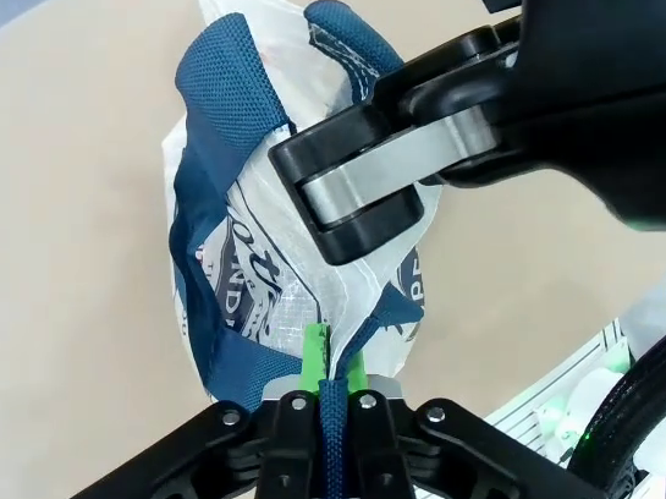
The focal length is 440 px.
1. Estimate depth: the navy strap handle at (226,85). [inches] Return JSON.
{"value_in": 4.7}
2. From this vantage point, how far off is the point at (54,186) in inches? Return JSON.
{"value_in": 13.1}
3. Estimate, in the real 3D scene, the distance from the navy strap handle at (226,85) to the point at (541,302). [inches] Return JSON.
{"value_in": 18.9}
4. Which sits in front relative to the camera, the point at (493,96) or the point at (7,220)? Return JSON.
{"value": "point at (493,96)"}
